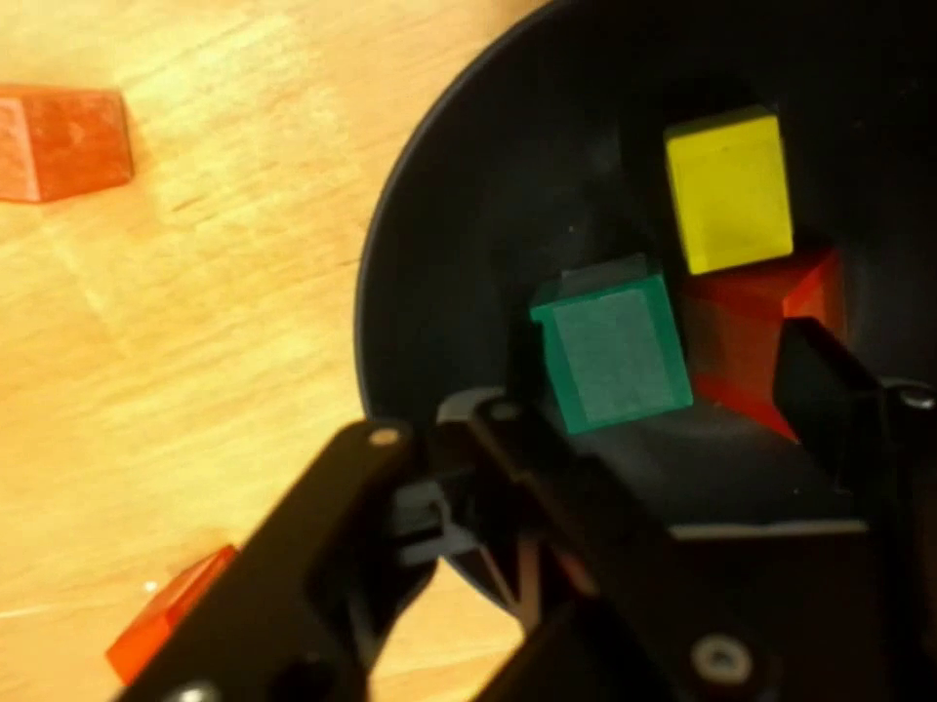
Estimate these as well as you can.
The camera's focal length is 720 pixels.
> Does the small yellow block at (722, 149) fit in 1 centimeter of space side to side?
no
